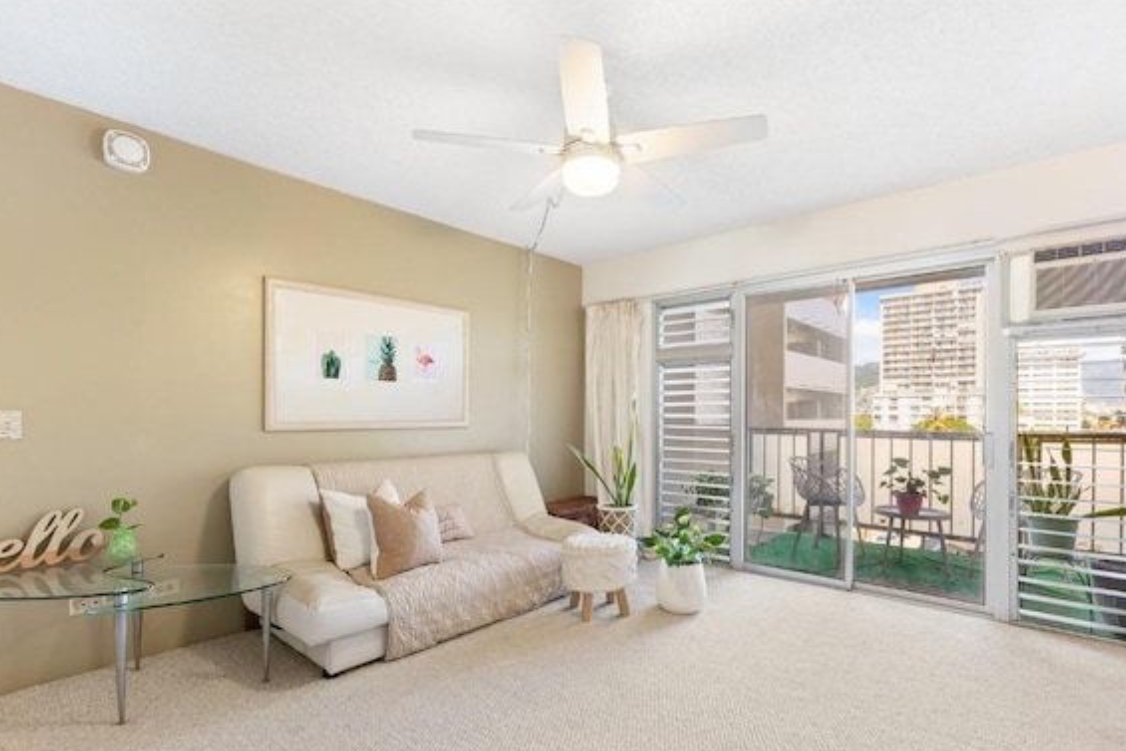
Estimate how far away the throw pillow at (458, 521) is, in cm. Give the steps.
Edges: (452, 504), (458, 541)
Physical size ≈ 23.4 cm
Size in the image = √((458 − 452)² + (541 − 504)²) = 37 px
Focal length ≈ 550 px
Distance = focal length × physical size / size in the image = 550 × 23.4 / 37 = 347.8 cm
